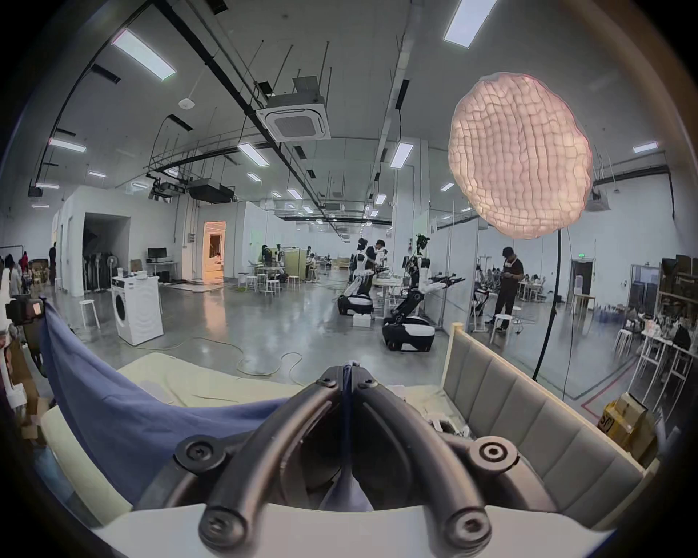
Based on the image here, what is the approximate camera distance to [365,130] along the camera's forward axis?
533.0 cm

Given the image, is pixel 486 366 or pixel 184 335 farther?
pixel 184 335

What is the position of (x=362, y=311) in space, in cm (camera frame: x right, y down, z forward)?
(26.4, 62.7, 399.8)

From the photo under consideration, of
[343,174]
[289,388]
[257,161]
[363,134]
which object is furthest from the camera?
[343,174]

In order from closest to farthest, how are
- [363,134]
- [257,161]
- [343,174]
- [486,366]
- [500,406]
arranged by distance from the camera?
[500,406] < [486,366] < [257,161] < [363,134] < [343,174]

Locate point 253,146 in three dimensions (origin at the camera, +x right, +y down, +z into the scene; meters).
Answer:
(-2.025, -2.826, 3.483)

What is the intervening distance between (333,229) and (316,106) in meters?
5.656

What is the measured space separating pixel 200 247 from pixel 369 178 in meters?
7.502

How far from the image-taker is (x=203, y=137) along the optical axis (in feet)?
15.617

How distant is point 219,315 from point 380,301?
3398mm

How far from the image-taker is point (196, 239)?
258.00 inches

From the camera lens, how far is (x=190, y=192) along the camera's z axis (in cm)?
528.6

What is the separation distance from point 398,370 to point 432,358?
0.588 meters

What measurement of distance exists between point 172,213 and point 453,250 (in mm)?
9109

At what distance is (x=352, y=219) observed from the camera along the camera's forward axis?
7.924 meters

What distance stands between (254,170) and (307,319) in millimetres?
6670

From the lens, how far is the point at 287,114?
2.355m

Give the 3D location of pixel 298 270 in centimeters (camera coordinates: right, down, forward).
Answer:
(-181.3, -33.7, 727.3)

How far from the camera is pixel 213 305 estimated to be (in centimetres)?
404.8

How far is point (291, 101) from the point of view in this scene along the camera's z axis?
2186mm

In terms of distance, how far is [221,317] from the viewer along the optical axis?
11.094 feet

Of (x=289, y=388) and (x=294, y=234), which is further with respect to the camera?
(x=294, y=234)

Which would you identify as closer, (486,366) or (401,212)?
(486,366)
